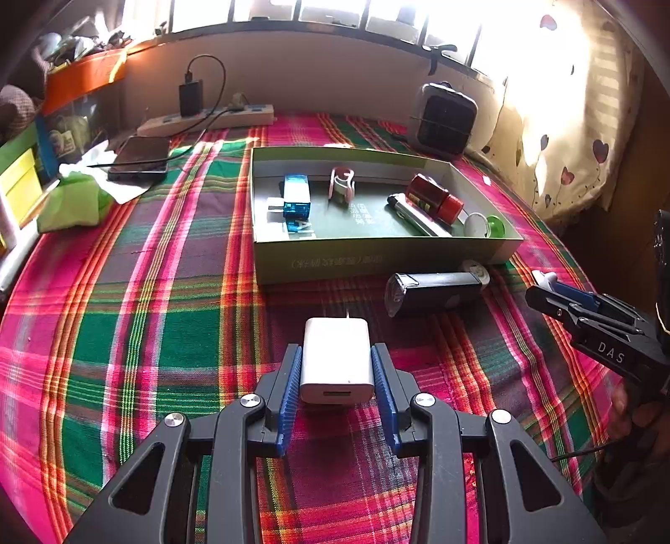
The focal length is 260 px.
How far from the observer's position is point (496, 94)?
0.43 metres

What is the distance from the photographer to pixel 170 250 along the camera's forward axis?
6.51 inches

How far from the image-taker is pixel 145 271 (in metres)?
0.15

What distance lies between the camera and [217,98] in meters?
0.40

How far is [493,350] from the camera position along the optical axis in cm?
15.5

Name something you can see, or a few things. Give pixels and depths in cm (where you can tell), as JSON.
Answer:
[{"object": "green pouch", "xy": [73, 201]}, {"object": "green box", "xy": [377, 257], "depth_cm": 16.2}, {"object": "silver stick", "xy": [418, 218], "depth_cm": 22.0}, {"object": "blue case", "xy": [296, 196], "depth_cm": 19.9}, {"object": "white USB charger", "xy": [338, 359], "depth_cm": 10.8}, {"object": "phone", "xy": [140, 159], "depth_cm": 21.6}]

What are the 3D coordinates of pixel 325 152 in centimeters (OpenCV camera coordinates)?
(-0.9, -13.4, 23.8)

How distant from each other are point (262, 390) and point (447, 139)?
46.3 centimetres

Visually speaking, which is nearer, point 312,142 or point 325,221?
point 325,221

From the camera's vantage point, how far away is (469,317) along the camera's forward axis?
171mm

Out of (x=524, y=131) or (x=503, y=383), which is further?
(x=524, y=131)

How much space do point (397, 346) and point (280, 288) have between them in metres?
0.08

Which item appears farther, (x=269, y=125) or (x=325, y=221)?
(x=269, y=125)

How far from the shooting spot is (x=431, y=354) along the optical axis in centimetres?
14.7

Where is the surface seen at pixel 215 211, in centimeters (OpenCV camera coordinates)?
(-10.3, -6.3, 20.0)

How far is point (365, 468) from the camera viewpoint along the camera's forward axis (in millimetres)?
100

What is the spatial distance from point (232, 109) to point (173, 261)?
0.35 m

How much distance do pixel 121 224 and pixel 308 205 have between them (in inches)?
7.04
